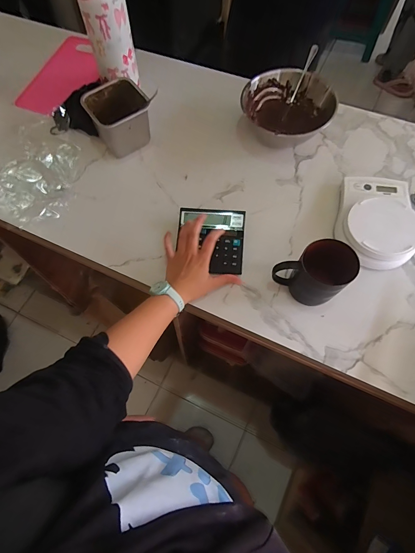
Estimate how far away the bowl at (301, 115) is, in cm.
62.8
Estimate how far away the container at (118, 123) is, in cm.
63.2
